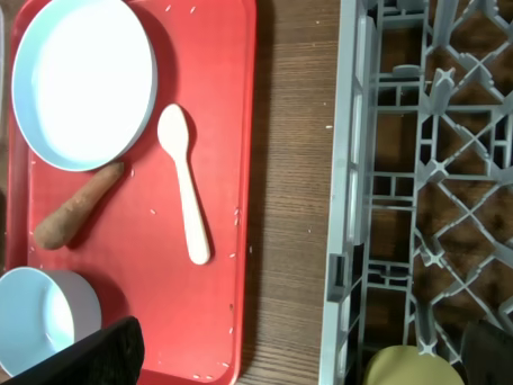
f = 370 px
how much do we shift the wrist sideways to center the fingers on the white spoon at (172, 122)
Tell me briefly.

129 mm left, approximately.

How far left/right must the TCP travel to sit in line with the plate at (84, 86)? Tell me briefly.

It comes to 238 mm left.

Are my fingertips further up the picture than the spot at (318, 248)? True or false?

False.

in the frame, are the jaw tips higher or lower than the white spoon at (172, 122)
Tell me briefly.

The jaw tips are lower in the frame.

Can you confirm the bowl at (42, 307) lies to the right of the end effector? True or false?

False

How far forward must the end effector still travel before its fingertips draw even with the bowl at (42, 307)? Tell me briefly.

About 252 mm along the axis.

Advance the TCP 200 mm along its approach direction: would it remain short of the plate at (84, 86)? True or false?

True

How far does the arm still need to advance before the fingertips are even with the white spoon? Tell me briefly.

Around 284 mm to go.

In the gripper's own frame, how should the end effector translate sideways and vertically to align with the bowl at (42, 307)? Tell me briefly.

You'd move 299 mm left and 210 mm down.

